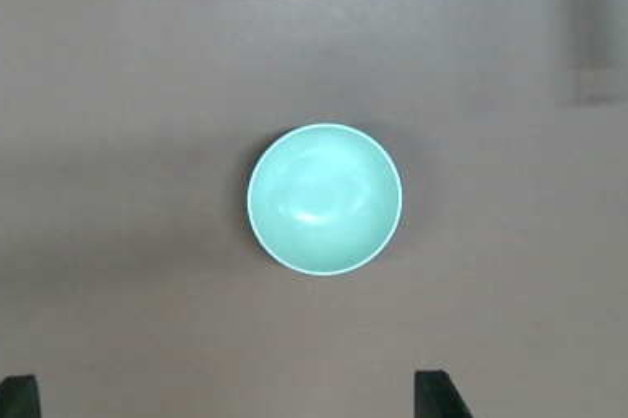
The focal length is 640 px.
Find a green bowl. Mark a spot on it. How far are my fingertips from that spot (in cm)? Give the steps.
Where the fingertips would meet: pixel (227, 384), depth ≈ 16.4 cm
Green bowl: pixel (325, 195), depth ≈ 59.6 cm
Ahead = object depth - fingertip depth = 59.6 - 16.4 = 43.2 cm
Right of the fingertips ≈ 6.3 cm
Down from the fingertips ≈ -2.0 cm
Total distance = √(ahead² + right² + down²) = √(43.2² + 6.3² + (-2.0)²) = 43.7 cm
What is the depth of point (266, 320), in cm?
61.8
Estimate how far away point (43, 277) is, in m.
0.606
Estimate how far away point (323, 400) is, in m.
0.631
